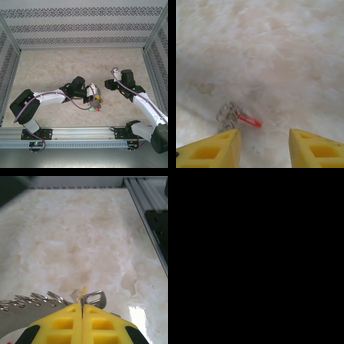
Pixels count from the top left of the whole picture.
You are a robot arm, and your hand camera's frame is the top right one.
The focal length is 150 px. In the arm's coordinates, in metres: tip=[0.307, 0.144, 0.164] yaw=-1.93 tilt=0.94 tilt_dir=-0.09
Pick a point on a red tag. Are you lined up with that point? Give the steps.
Red tag: at (250, 121)
Where the gripper would land if lowered vertically: (299, 143)
Gap right in the image ~ -0.080 m
Gap up in the image ~ 0.037 m
Image right, in the arm's axes = (cos(yaw), sin(yaw)) = (cos(-1.93), sin(-1.93)) = (-0.352, -0.936)
Image up, in the arm's axes = (-sin(yaw), cos(yaw)) = (0.936, -0.352)
Move = gap right * image right + gap up * image up = -0.080 * (-0.352, -0.936) + 0.037 * (0.936, -0.352) = (0.063, 0.062) m
New position = tip + move = (0.307, 0.144) + (0.063, 0.062) = (0.370, 0.206) m
Distance to move = sqrt(0.063**2 + 0.062**2) = 0.088 m
Lined up (within 0.02 m)? 0.088 >= 0.02, so no
